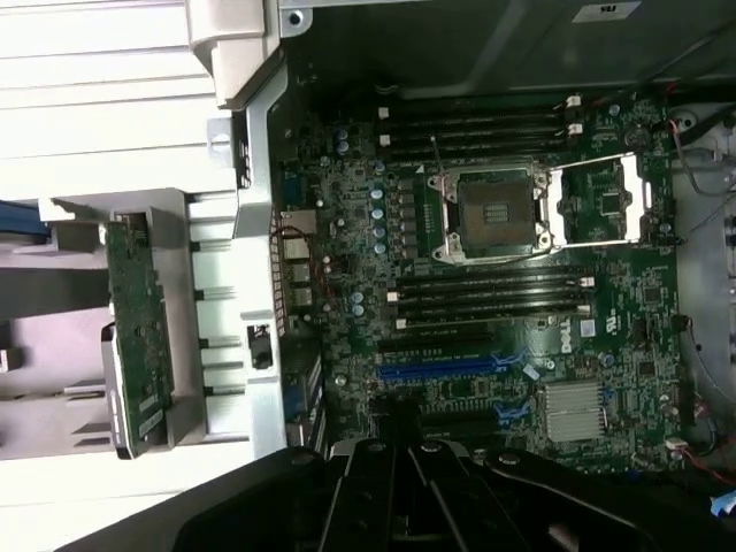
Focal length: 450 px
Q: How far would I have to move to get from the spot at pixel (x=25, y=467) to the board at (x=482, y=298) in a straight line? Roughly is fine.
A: Around 16 in, point to point.
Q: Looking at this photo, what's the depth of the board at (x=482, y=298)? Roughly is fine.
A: 14 in.
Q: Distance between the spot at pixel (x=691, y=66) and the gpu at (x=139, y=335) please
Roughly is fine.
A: Around 17 in.
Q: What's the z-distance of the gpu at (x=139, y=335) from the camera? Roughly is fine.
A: The gpu at (x=139, y=335) sits about 12 in away.
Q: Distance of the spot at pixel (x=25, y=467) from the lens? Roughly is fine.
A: Approximately 15 in.
